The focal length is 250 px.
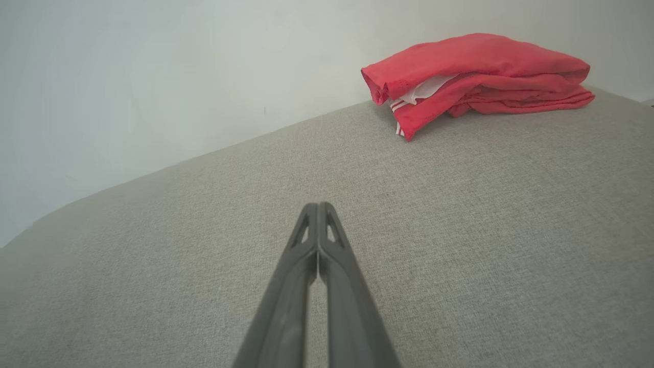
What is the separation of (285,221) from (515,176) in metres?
0.197

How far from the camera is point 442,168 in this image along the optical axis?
0.748ft

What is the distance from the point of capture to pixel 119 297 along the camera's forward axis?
215 millimetres

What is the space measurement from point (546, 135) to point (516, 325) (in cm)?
19.2

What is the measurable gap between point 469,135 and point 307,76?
417 millimetres

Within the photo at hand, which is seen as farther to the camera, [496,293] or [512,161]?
[512,161]

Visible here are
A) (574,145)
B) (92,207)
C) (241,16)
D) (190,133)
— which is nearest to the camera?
(574,145)

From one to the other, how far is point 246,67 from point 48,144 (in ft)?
1.770

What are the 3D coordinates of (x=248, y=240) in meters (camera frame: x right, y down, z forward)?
(-0.071, 0.033, 0.225)

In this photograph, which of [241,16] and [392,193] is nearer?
[392,193]

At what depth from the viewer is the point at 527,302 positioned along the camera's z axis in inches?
5.39

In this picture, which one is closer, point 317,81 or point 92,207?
point 92,207

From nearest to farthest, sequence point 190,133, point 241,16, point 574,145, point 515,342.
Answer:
point 515,342 < point 574,145 < point 241,16 < point 190,133

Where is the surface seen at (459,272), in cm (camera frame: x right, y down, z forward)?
(8.4, 4.4, 15.8)

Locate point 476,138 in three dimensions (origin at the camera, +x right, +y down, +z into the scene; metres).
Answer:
(0.150, -0.065, 0.250)

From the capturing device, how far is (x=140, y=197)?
35.9cm

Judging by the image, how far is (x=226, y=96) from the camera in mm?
571

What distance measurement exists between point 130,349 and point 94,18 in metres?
0.630

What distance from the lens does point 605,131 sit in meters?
0.215

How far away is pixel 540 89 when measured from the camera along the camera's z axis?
0.250 m

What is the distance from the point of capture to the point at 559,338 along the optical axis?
122 mm

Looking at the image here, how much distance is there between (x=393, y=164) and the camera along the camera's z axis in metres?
0.251

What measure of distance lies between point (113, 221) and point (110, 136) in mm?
419
